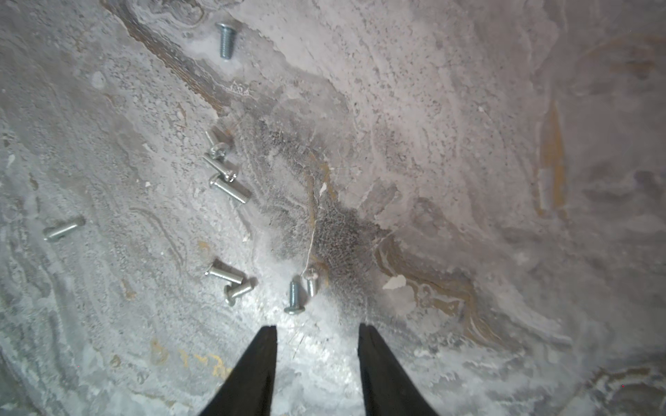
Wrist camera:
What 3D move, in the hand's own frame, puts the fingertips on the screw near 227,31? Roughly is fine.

2 in left, 4 in up and 4 in forward

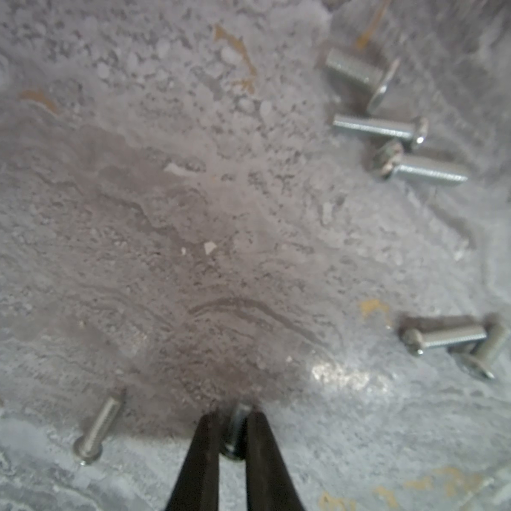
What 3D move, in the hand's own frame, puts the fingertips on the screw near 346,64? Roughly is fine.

1 in right, 4 in up and 1 in forward

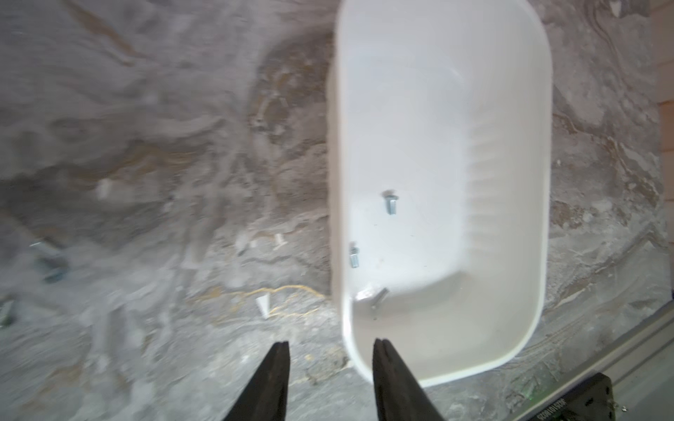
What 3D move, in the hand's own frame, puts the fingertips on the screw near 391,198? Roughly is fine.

2 in right, 0 in up and 5 in forward

